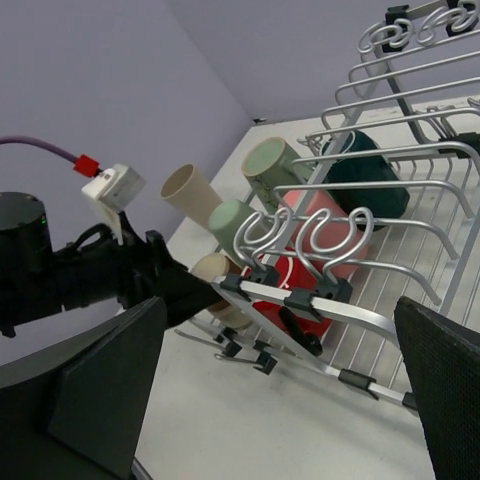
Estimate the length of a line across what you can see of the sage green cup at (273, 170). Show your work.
True size: about 7.4 cm
Edge pixels: (254, 190), (294, 150)
Size in the image = sqrt((294 - 254)^2 + (190 - 150)^2) = 57 px
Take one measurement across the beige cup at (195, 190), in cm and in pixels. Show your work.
True size: about 7.4 cm
Edge pixels: (182, 210), (205, 177)
Size in the image = sqrt((205 - 182)^2 + (210 - 177)^2) = 40 px
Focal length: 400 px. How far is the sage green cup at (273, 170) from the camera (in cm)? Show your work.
Depth = focal length * true size / size in the image = 400 * 7.4 / 57 = 51.9 cm
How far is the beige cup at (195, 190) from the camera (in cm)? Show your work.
Depth = focal length * true size / size in the image = 400 * 7.4 / 40 = 74.0 cm
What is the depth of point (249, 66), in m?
0.878
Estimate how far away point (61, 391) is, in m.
0.079
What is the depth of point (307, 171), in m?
0.511
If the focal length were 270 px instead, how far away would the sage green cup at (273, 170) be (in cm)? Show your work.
Depth = focal length * true size / size in the image = 270 * 7.4 / 57 = 35.1 cm
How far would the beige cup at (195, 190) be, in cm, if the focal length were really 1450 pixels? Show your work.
Depth = focal length * true size / size in the image = 1450 * 7.4 / 40 = 268.2 cm
